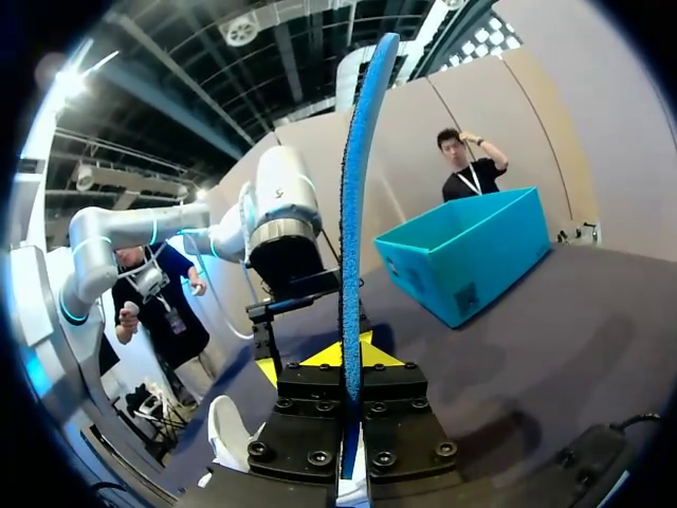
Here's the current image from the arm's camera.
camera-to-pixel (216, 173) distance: 5048 mm
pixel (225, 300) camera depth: 1867 mm
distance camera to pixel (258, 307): 237 mm
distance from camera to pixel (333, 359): 95 mm
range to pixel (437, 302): 354 mm
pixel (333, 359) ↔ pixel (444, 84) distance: 2165 mm
